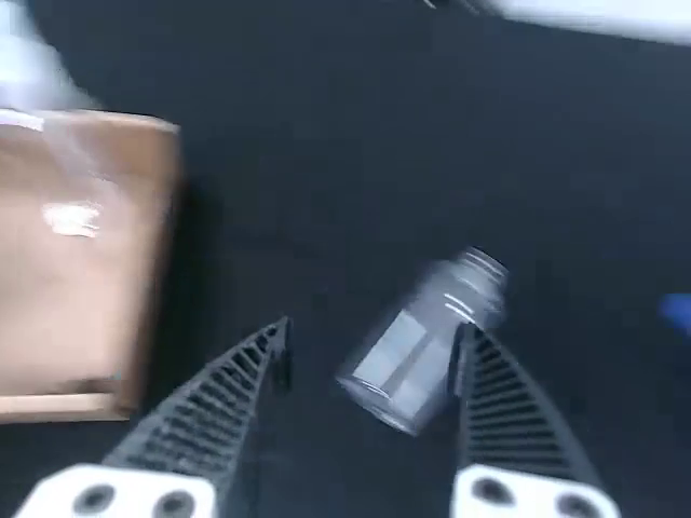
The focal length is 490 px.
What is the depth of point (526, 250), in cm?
32.5
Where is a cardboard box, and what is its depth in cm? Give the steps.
Pixel: (78, 294)
Edges: (89, 112), (89, 419)
Size in pixels = 419 − 112 = 307 px
Actual size ≈ 16.0 cm
Distance = focal length × actual size ÷ size in pixels = 490 × 16.0 ÷ 307 = 25.5 cm
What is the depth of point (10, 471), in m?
0.239
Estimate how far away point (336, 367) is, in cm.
27.6
